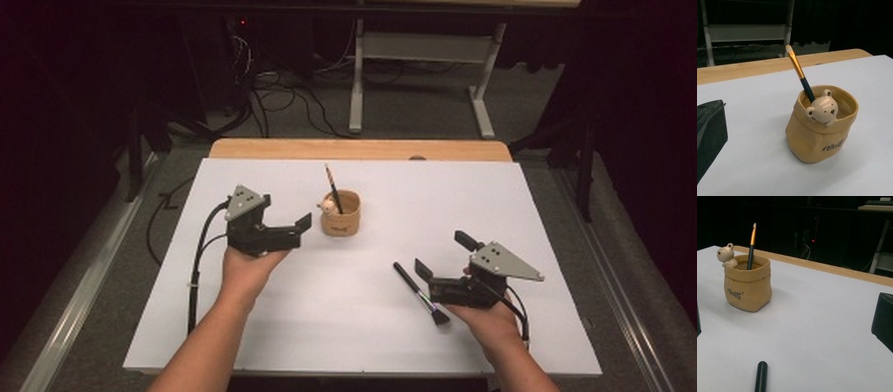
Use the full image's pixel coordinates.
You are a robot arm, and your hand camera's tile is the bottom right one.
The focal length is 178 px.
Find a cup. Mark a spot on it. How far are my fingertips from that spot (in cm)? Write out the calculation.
Where the fingertips would meet: at (785, 304), depth ~ 11.2 cm
Cup: at (747, 288), depth ~ 27.5 cm
Ahead = object depth - fingertip depth = 27.5 - 11.2 = 16.3 cm
Right of the fingertips ~ -4.5 cm
Down from the fingertips ~ -1.5 cm
Straight-line distance = sqrt(ahead**2 + right**2 + down**2) = sqrt(16.3**2 + (-4.5)**2 + (-1.5)**2) = 17.0 cm
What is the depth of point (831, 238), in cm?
159.2
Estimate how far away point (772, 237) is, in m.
1.433
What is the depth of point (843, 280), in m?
0.391
